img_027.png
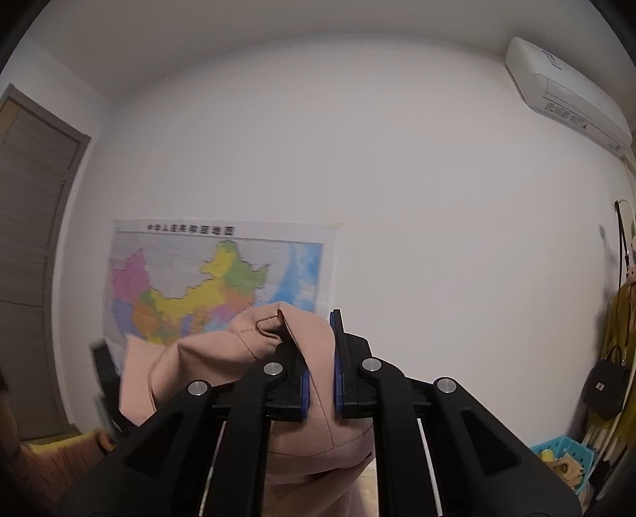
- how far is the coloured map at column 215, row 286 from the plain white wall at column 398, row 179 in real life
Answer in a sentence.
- From the plain white wall at column 398, row 179 to the coloured map at column 215, row 286 it is 573 millimeters.
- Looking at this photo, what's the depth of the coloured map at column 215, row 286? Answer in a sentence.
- The coloured map at column 215, row 286 appears at a camera distance of 639 millimeters.
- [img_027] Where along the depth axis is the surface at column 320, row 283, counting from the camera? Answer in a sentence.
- The surface at column 320, row 283 lies at roughly 578 millimeters from the camera.
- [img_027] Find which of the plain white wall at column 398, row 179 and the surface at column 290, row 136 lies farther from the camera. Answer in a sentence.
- Given the plain white wall at column 398, row 179 and the surface at column 290, row 136, the farther one from the lens is the surface at column 290, row 136.
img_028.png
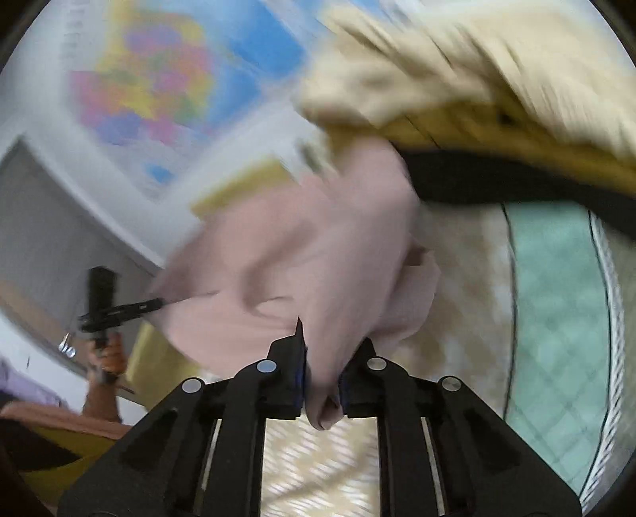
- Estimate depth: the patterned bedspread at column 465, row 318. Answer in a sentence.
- Relative to the camera, the patterned bedspread at column 465, row 318 sits at a depth of 159 millimeters.
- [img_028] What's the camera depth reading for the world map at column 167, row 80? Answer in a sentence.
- The distance from the camera to the world map at column 167, row 80 comes out to 339 millimeters.
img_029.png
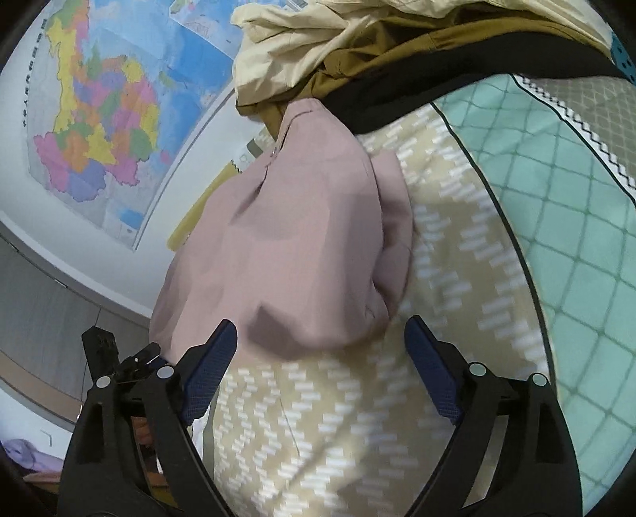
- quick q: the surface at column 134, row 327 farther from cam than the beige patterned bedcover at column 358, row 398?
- yes
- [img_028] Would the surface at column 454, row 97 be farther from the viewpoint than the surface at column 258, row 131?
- no
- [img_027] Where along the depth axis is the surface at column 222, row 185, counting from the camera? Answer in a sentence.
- The surface at column 222, row 185 is at a depth of 705 millimeters.
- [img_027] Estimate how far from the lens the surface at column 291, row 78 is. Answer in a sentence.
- Measured from the camera, the surface at column 291, row 78 is 734 millimeters away.
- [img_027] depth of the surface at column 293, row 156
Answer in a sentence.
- The range from the camera to the surface at column 293, row 156 is 663 millimeters.
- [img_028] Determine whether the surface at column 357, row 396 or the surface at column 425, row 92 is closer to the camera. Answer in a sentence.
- Comparing the surface at column 357, row 396 with the surface at column 425, row 92, the nearer to the camera is the surface at column 357, row 396.
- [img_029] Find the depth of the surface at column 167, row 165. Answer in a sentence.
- The distance from the camera to the surface at column 167, row 165 is 470 millimeters.
